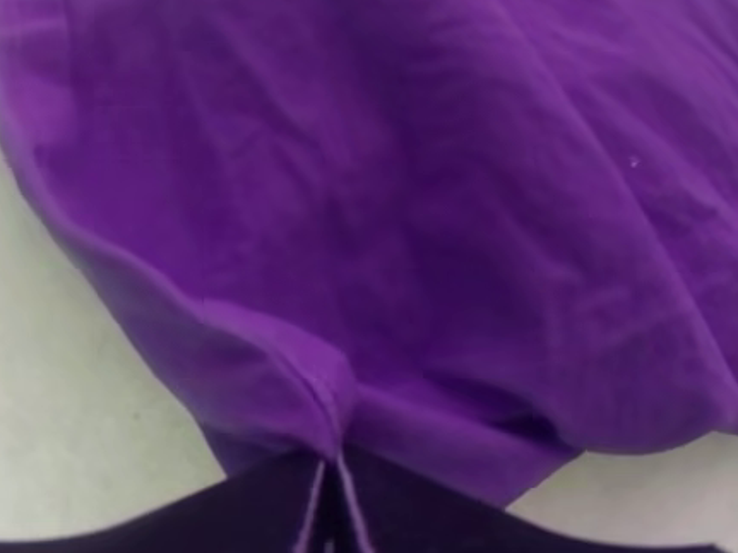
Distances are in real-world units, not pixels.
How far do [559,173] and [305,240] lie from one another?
0.06 metres

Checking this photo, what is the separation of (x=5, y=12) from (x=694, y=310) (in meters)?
0.20

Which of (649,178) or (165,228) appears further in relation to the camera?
(649,178)

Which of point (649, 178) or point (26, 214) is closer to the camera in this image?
point (26, 214)

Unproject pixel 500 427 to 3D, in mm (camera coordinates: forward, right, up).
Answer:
(142, 33, -37)

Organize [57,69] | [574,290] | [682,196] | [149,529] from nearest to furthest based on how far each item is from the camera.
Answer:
[149,529] < [57,69] < [574,290] < [682,196]

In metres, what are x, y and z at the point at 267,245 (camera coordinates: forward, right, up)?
(0.129, -0.022, 0.007)

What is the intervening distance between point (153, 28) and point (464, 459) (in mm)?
126

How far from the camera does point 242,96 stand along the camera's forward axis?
0.13 meters

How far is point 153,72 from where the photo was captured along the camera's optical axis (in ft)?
0.41

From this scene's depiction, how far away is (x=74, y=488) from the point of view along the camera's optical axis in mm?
115

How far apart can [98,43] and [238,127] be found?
40 mm

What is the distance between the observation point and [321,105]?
13.3 cm

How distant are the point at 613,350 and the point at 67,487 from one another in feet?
0.45

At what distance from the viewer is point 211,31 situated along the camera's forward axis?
12.6 cm

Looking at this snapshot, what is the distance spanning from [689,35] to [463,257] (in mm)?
141

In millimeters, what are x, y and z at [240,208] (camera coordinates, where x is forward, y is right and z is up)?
(127, -28, 15)

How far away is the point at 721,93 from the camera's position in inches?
7.37

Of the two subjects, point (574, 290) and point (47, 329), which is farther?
point (574, 290)

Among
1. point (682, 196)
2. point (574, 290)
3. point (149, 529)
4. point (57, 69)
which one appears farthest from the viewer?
point (682, 196)

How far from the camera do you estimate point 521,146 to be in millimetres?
137

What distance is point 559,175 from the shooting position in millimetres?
139

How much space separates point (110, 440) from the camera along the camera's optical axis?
4.71 inches
